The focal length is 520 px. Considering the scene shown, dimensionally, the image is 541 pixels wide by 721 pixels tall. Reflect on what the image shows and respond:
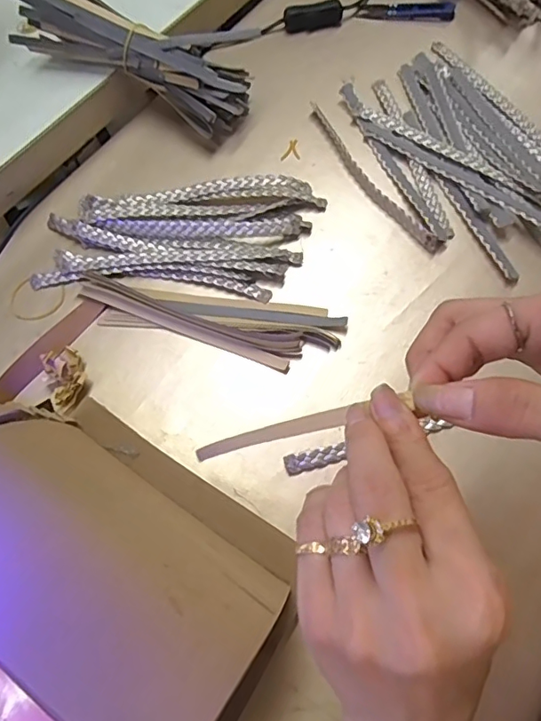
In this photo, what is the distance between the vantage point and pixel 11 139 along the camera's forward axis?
466 millimetres

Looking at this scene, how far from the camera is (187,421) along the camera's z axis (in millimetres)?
389

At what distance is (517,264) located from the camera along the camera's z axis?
1.390 ft

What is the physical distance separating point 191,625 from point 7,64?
541 millimetres

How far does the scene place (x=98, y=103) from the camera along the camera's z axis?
49.4cm

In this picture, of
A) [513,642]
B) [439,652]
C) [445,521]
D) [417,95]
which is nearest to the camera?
[439,652]

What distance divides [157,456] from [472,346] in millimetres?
245

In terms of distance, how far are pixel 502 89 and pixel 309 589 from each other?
0.499 meters

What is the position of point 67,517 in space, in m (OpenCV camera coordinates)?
(-0.102, 0.079, 0.264)

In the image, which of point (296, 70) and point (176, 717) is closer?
point (176, 717)

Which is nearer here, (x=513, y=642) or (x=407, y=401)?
(x=407, y=401)

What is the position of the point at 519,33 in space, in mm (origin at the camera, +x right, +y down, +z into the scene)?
(254, -334, 527)

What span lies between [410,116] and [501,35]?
0.161 metres

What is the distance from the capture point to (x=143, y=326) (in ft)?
1.380

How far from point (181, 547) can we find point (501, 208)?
0.359 meters

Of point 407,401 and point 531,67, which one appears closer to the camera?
point 407,401

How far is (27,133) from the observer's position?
468 mm

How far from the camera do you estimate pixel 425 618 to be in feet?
0.501

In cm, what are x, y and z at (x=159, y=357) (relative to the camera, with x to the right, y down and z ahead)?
(-8.8, -0.3, 41.1)

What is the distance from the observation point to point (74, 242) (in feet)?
1.484

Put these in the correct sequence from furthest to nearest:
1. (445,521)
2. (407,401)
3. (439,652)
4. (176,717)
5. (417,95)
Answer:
(417,95) → (176,717) → (407,401) → (445,521) → (439,652)

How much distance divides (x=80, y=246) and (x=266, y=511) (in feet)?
0.908

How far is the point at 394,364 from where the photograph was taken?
1.288ft
